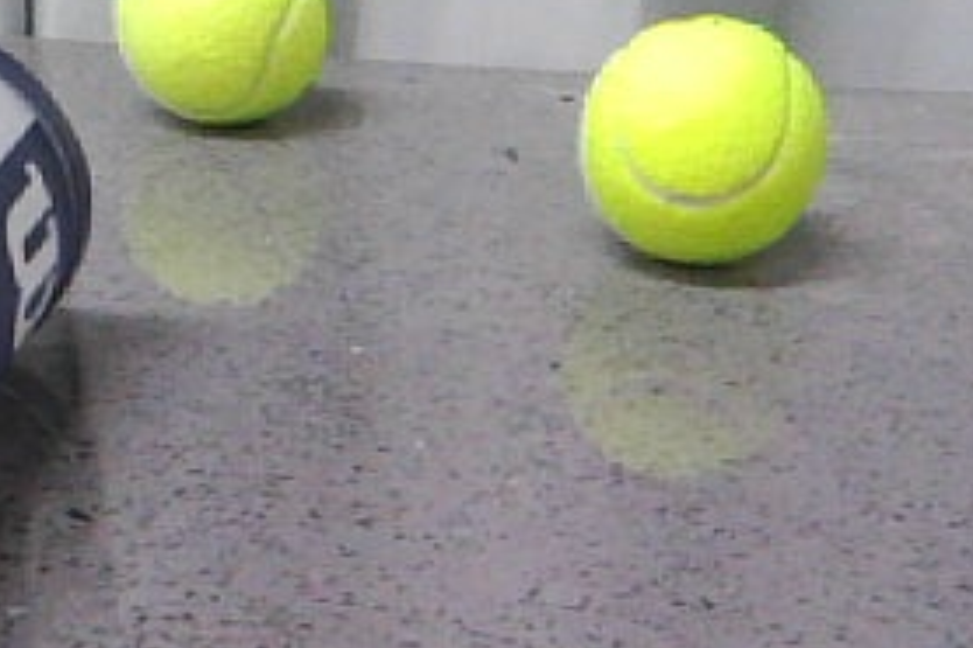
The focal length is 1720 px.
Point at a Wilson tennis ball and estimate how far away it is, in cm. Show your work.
Position in the image: (705, 117)
Edges: (705, 15), (705, 264)
Size in the image = 264 - 15 = 249 px
Actual size ≈ 6.6 cm
Distance = focal length × actual size / size in the image = 1720 × 6.6 / 249 = 45.6 cm
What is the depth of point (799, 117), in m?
0.451
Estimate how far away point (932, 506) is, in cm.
35.8
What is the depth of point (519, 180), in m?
0.538
